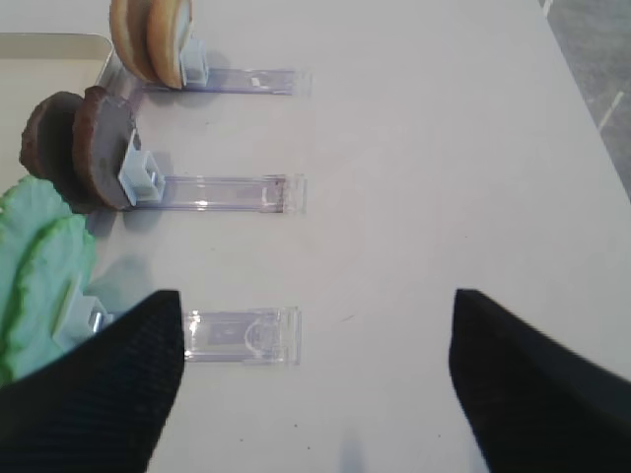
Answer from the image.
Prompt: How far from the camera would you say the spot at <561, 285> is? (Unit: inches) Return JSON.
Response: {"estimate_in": 13.5}

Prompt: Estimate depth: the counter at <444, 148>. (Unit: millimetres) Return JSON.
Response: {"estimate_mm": 420}

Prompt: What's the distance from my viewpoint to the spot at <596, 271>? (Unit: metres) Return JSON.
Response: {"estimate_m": 0.351}

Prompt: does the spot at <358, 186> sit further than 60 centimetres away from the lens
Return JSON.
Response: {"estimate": false}

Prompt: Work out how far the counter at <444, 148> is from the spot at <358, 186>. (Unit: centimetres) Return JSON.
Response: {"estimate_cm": 9.1}

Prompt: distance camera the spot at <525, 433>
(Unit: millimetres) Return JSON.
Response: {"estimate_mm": 86}

